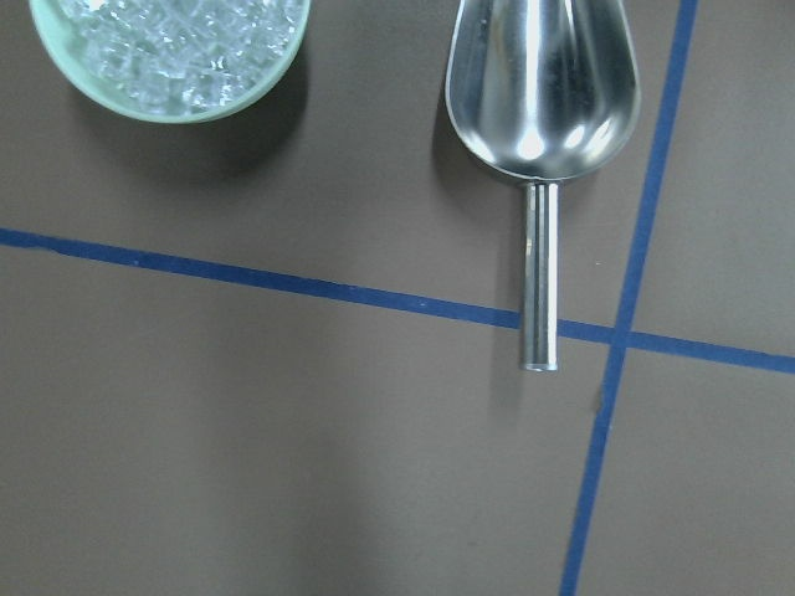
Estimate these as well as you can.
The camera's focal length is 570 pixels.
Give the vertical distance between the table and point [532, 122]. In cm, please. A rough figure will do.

2

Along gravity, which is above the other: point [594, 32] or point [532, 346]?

point [532, 346]

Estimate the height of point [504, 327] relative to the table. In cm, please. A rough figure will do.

0

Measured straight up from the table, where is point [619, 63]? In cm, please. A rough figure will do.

3

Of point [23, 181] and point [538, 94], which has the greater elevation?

point [538, 94]

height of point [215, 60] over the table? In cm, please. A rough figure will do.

3

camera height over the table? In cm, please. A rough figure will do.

34

